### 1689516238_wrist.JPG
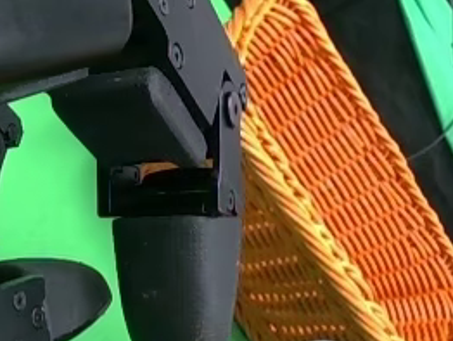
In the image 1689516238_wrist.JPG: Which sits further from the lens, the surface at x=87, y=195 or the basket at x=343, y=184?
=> The basket at x=343, y=184.
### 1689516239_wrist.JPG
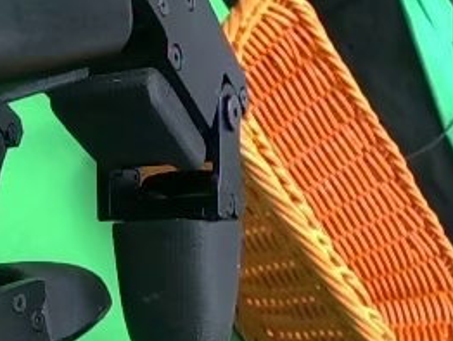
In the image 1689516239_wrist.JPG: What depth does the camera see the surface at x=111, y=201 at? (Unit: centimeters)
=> 13.5 centimetres.
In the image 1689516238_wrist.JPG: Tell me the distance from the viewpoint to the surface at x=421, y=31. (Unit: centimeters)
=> 84.7 centimetres.
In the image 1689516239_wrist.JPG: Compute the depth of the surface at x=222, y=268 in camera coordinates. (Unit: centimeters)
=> 13.3 centimetres.
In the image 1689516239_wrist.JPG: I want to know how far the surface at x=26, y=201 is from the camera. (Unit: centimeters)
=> 28.1 centimetres.
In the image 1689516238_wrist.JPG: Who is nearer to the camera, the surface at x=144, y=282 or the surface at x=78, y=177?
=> The surface at x=144, y=282.
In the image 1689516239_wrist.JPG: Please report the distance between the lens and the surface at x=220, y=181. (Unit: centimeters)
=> 12.9 centimetres.
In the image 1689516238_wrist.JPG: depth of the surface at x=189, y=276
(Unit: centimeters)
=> 13.9 centimetres.
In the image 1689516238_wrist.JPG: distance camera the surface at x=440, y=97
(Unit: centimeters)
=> 86.2 centimetres.
